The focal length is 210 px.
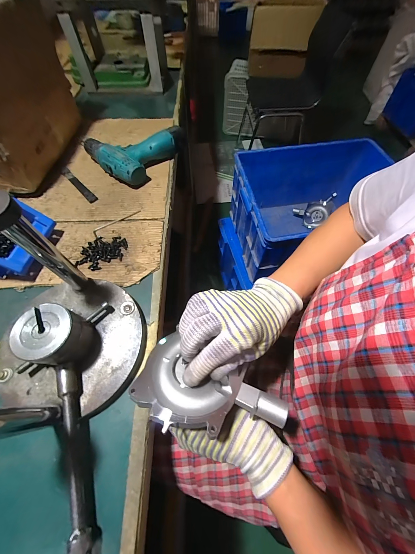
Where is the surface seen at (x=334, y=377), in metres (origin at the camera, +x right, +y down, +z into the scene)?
(0.118, 0.093, 0.198)

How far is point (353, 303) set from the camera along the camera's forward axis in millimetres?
197

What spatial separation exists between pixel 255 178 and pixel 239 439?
2.836ft

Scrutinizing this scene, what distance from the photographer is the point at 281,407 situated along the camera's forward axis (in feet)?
0.69

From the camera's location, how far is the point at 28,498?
0.23 m

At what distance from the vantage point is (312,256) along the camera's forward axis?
0.991 feet

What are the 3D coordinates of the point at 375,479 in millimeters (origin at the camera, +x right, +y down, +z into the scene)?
(116, 140, 147)

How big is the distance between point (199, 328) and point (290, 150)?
0.85 meters

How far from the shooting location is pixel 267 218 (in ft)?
3.22

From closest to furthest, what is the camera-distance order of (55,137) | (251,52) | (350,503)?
(350,503) < (55,137) < (251,52)

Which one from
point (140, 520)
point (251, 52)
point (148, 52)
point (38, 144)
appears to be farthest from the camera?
point (251, 52)

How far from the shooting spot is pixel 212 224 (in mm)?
1389

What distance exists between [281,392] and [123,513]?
0.766 feet

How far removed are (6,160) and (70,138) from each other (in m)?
0.23

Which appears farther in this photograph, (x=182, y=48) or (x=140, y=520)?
(x=182, y=48)

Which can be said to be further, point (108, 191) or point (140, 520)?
point (108, 191)

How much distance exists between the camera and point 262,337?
224 millimetres

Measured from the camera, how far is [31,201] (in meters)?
0.46

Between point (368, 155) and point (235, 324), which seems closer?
point (235, 324)

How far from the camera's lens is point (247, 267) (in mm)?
849

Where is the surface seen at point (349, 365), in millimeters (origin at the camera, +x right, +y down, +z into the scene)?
(119, 74, 178)

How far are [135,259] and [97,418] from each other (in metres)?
0.24

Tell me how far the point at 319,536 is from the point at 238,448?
0.09m
